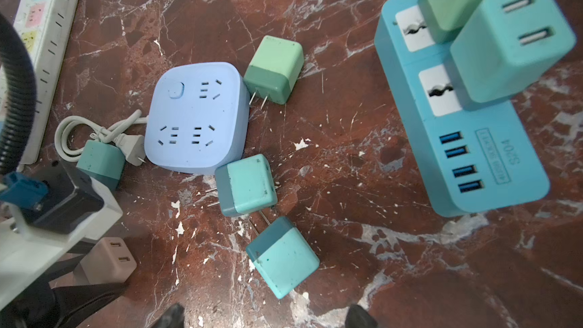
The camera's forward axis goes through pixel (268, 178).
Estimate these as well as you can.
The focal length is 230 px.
Identify the light blue socket hub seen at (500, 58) and give its position relative to the camera as x, y, z in mm, using the axes x right, y down, z forward.
(117, -58, 112)
